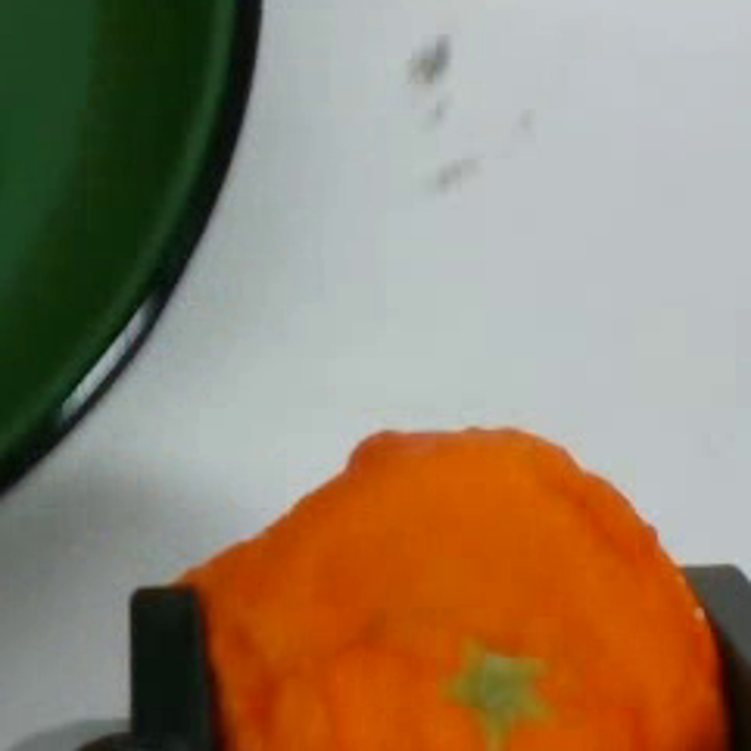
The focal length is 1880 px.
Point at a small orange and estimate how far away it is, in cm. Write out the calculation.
Pixel: (465, 662)
Opposite edges: (225, 749), (715, 659)
Size in the image = sqrt((715 - 225)**2 + (749 - 659)**2) = 498 px
True size ~ 4.5 cm
Depth = focal length * true size / size in the image = 1880 * 4.5 / 498 = 17.0 cm
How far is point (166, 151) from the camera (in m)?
0.28
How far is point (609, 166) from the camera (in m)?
0.30
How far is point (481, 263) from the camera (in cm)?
29.5
